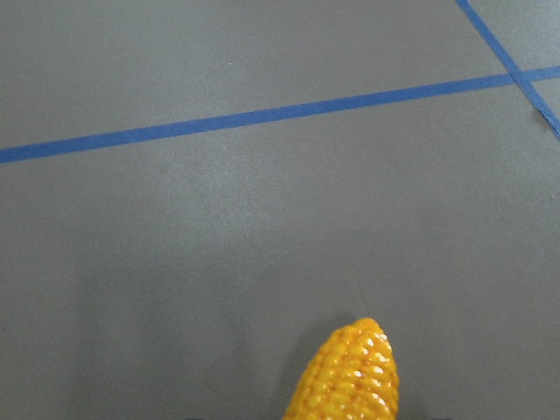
Point <185, 283> — depth? A rough figure will do. Reply in plain English. From the look of it, point <185, 283> is 200 mm from the camera.
Tell me the distance between the camera and point <264, 188>. A rough figure will do. Reply in plain English. The z-distance from the camera to point <264, 188> is 230 mm.
What's the camera depth reading for point <100, 122>? A rough figure will do. Reply in plain English. The camera is separated from point <100, 122> by 244 mm.
Which one is more in the foreground, point <396, 148> or point <259, 22>? Reply in plain English. Point <396, 148> and point <259, 22> differ in depth, and the closer of them is point <396, 148>.
Using depth, how far is point <264, 188> from point <259, 22>? A rough figure will do. Reply in plain English. Between point <264, 188> and point <259, 22>, the distance is 146 mm.
How far from the camera would you say point <479, 242> is? A rough figure will do. Reply in plain English. Looking through the camera, point <479, 242> is about 223 mm away.
What's the z-distance of point <542, 213> from the camera? A rough figure will do. Reply in plain English. Point <542, 213> has a depth from the camera of 236 mm.
